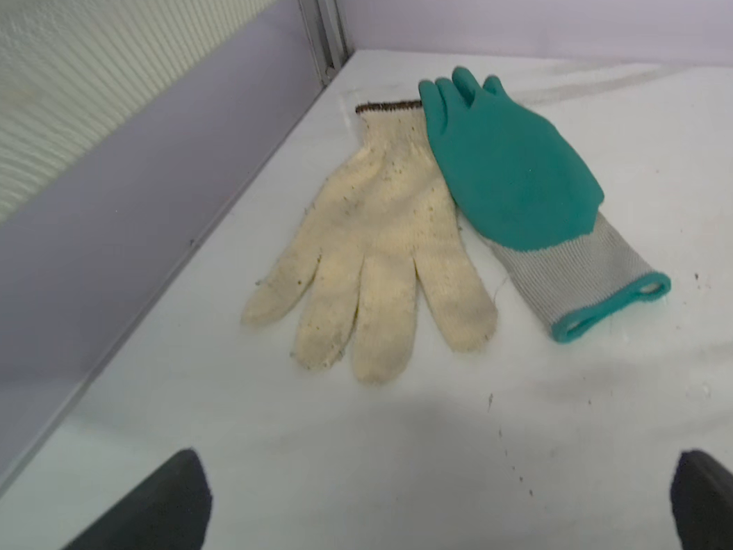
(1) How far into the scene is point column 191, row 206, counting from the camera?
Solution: It's about 13.6 inches away.
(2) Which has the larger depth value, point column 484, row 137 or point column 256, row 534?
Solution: Point column 484, row 137, by depth.
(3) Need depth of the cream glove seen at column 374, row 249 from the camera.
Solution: 10.9 inches, roughly.
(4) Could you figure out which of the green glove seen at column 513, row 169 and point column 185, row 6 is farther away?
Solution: The green glove seen at column 513, row 169 is the farther one.
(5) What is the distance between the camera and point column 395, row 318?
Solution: Roughly 9.7 inches.
